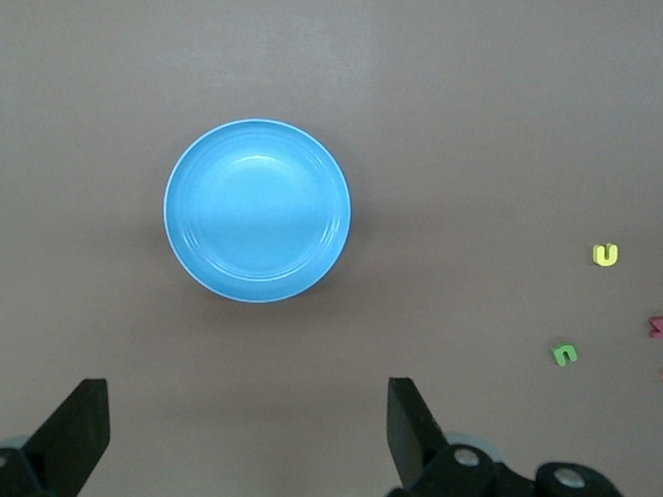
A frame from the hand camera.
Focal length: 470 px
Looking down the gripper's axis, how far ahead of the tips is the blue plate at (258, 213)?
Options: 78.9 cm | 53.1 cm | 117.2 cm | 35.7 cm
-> 35.7 cm
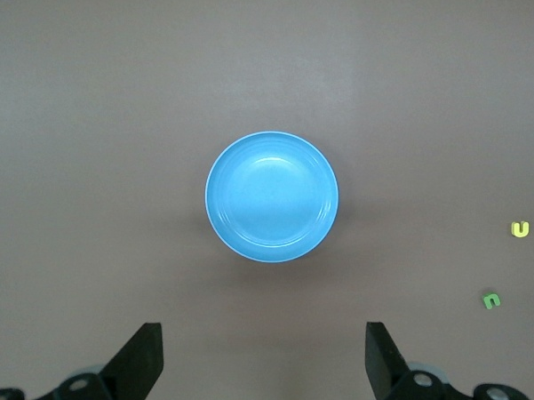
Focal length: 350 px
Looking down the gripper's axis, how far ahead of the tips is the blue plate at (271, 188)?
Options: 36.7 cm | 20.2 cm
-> 36.7 cm
